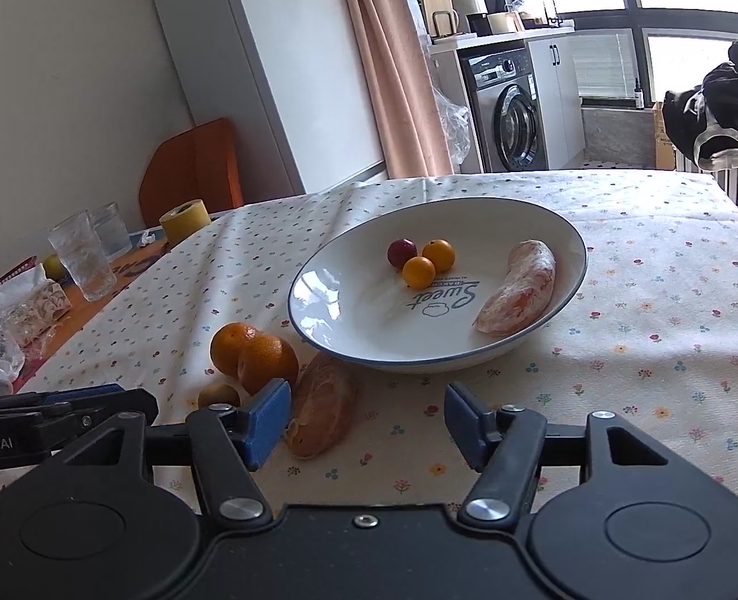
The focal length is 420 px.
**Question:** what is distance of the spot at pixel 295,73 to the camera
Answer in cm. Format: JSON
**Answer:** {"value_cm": 101.4}

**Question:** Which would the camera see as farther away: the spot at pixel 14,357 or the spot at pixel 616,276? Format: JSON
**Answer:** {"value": "spot at pixel 14,357"}

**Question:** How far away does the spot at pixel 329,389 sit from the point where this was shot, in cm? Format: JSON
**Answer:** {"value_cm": 23.2}

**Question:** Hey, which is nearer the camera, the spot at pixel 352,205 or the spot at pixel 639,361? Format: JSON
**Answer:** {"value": "spot at pixel 639,361"}

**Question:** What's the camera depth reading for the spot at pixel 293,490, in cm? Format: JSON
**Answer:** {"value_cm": 20.2}

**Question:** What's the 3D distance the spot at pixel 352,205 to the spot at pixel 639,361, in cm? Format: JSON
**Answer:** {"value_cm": 38.1}

